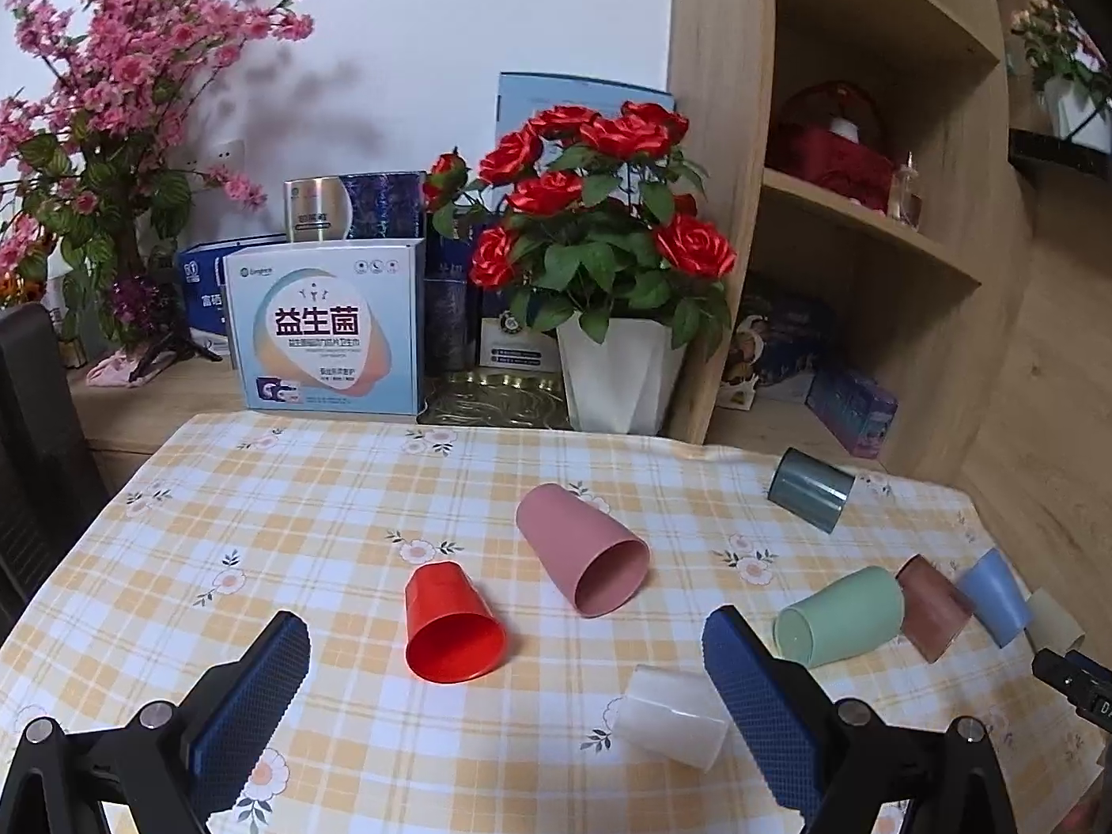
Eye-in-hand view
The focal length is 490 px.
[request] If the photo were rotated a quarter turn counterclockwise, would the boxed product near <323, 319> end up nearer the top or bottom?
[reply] bottom
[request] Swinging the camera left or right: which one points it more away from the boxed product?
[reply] right
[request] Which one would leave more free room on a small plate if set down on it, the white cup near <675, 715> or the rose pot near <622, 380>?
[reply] the white cup
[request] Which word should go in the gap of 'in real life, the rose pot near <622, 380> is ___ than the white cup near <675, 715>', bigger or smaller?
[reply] bigger
